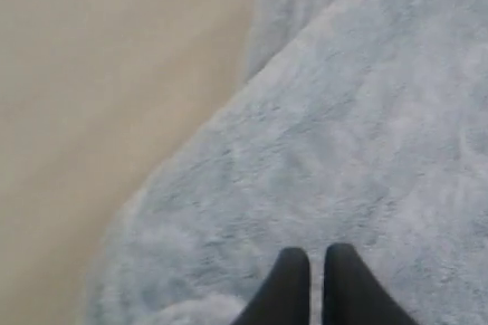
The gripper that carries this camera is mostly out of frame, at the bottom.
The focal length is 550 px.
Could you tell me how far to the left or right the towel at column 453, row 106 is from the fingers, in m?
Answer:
0.061 m right
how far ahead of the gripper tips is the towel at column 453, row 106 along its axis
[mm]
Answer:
142 mm
